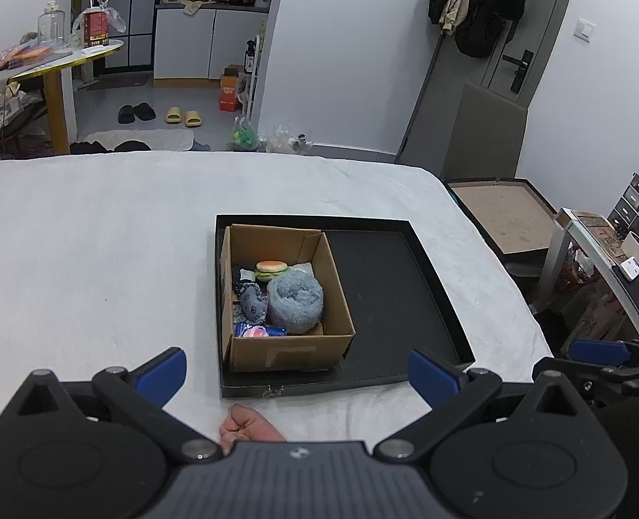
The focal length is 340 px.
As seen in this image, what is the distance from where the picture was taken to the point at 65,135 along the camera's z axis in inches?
37.81

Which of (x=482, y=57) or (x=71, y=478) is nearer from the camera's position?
(x=71, y=478)

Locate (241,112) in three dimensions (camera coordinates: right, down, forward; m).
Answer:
(-0.515, -0.993, 2.088)

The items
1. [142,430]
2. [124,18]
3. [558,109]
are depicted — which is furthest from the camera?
[124,18]

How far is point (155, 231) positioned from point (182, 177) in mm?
196

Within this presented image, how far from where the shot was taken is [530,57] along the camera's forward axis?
974 mm

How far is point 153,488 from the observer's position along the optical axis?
41 mm

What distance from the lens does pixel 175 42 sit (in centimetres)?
208.6

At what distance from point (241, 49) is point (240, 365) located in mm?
2653

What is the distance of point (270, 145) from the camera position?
1.654 metres

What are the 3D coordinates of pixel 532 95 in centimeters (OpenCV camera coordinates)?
(84.3, -64.2, 101.8)

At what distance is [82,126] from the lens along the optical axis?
5.471 feet

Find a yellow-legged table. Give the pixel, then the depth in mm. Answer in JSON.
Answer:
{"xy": [52, 85], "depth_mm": 796}

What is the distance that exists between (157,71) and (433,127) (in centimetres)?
215.9

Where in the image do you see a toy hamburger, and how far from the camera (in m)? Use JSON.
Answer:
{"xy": [271, 269], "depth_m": 0.492}

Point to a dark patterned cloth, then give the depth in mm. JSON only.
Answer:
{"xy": [252, 303], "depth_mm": 457}

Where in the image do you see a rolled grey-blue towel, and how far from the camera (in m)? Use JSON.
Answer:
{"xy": [296, 300], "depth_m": 0.449}

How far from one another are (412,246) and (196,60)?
8.212 ft

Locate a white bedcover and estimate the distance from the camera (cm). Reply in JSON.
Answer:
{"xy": [75, 249], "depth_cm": 49.7}

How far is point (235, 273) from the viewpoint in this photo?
50.3cm

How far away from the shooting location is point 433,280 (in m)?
0.616

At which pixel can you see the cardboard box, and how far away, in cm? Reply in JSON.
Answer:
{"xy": [286, 326], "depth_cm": 44.5}

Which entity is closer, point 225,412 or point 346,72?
point 225,412
